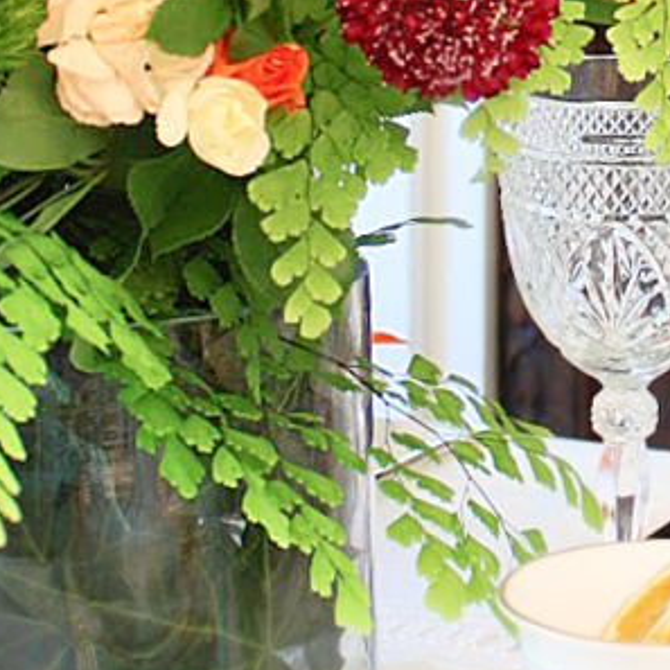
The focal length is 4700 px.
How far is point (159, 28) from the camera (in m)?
1.367
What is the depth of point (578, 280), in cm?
157.3
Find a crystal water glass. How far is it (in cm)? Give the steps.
Pixel: (628, 244)
Endpoints: (612, 535), (616, 68)
Size in pixels = sqrt((616 - 612)^2 + (535 - 68)^2) = 467 px
Actual size: about 15.7 cm
Distance from the camera = focal length * actual size / size in pixels = 4700 * 15.7 / 467 = 158.0 cm
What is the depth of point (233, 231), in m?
1.422
